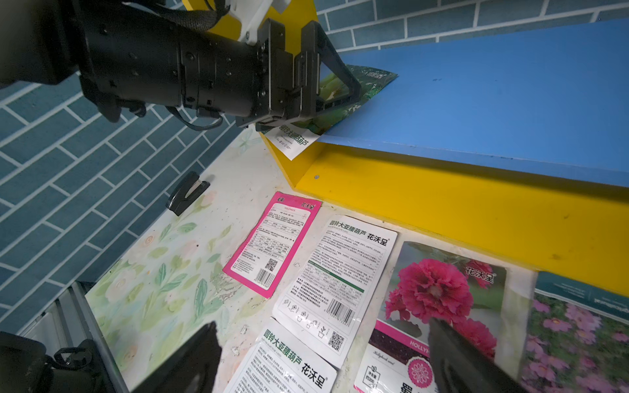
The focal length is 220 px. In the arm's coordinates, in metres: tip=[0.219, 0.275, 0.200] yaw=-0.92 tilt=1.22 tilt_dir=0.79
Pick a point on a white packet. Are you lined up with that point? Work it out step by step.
White packet: pixel (319, 307)
Going straight down, the gripper lands at: (381, 380)
Error right in the picture ≈ -0.065 m
Error up in the picture ≈ 0.073 m
Picture right, in the arm's axes = (cos(yaw), sin(yaw)) = (cos(-0.92), sin(-0.92)) = (0.606, -0.796)
Picture up, in the arm's axes = (-sin(yaw), cos(yaw)) = (0.796, 0.606)
Move = error right × picture right + error up × picture up = -0.065 × (0.606, -0.796) + 0.073 × (0.796, 0.606) = (0.019, 0.096) m
Goal = tip + move = (0.219, 0.275) + (0.019, 0.096) = (0.238, 0.371) m
Distance to move = √(0.019² + 0.096²) = 0.098 m
Lined up (within 0.02 m)? 0.098 ≥ 0.02, so no
